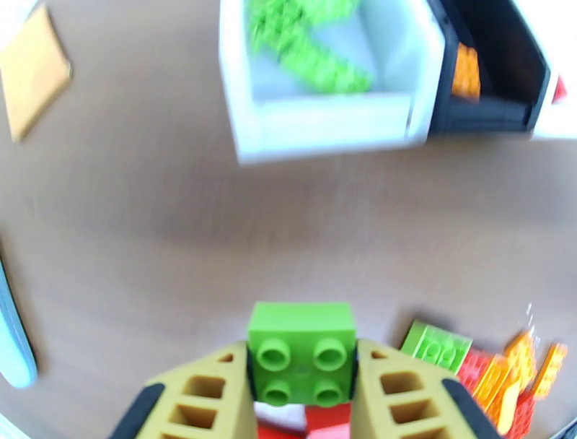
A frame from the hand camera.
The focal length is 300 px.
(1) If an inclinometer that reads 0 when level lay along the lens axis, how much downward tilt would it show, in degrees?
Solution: 85
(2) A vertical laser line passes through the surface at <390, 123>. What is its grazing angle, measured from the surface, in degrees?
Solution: 50
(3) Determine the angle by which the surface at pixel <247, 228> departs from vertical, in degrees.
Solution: 90
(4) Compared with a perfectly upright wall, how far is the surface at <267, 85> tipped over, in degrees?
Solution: 86
